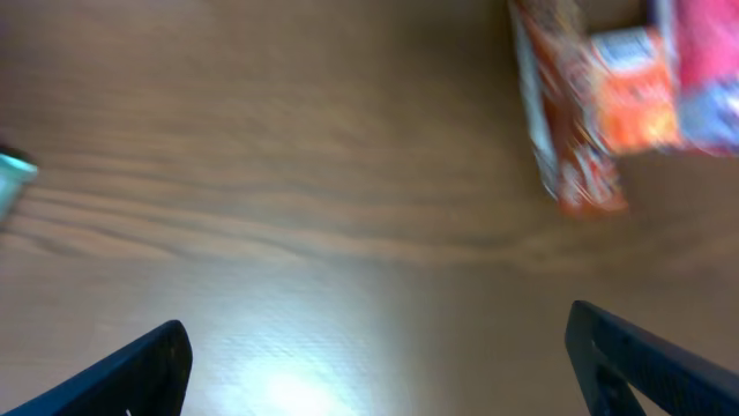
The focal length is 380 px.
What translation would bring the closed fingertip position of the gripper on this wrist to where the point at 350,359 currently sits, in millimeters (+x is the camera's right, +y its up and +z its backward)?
(-12, -80, -186)

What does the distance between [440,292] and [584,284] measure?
0.111 metres

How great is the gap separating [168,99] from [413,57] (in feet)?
0.582

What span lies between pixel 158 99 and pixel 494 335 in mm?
300

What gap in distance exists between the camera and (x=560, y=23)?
0.240 meters

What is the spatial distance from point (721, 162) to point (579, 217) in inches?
4.56

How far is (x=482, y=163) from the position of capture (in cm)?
27.4

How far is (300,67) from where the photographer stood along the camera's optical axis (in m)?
0.265

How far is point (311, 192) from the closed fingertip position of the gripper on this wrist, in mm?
187

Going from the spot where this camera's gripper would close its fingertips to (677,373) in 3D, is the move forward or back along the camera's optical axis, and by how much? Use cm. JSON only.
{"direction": "back", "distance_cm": 3.3}

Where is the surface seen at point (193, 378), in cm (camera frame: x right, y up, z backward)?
(-12.9, -12.8, -27.7)

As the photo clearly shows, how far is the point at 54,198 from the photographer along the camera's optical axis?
26.5cm

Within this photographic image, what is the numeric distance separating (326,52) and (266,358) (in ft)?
0.747

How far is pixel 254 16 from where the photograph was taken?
0.262 metres

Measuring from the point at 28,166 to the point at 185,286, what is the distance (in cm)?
13.7

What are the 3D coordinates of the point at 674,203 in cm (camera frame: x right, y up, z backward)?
(23.4, 0.2, -28.1)

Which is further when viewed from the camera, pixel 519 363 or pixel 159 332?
pixel 519 363

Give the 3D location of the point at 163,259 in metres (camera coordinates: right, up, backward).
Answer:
(-0.147, -0.038, -0.271)

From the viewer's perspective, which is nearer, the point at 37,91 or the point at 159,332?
the point at 159,332

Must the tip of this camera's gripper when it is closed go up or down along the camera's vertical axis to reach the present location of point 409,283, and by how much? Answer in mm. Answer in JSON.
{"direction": "down", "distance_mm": 22}

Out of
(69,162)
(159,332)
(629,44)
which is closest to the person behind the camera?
(159,332)

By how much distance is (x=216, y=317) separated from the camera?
0.275 m

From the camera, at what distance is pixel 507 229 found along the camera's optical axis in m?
0.278

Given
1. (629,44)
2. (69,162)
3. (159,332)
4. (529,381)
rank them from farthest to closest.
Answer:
(529,381) > (69,162) > (629,44) > (159,332)

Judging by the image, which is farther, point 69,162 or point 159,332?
point 69,162

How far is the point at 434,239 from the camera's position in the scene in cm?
27.7

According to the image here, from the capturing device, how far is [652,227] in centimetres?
28.2
